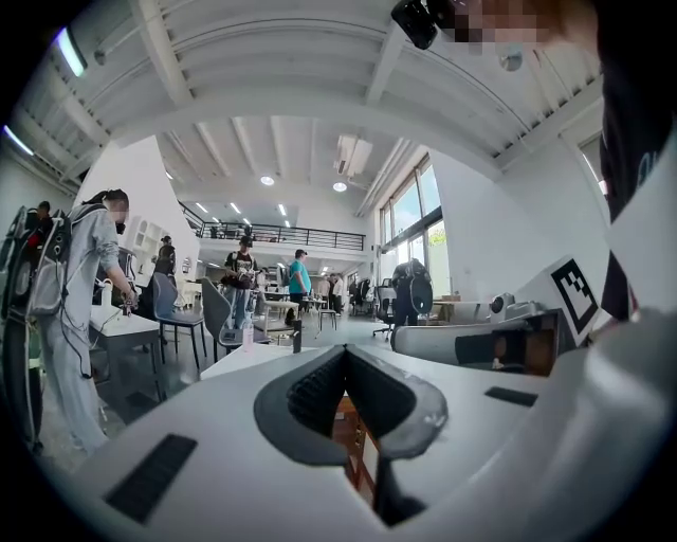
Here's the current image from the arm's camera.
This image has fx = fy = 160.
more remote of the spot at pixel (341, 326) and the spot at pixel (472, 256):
The spot at pixel (341, 326).
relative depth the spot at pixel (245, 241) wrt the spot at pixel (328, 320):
-8.2 feet.
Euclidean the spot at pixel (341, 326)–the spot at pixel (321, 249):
11.8 feet.
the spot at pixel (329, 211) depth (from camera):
22.9 feet.
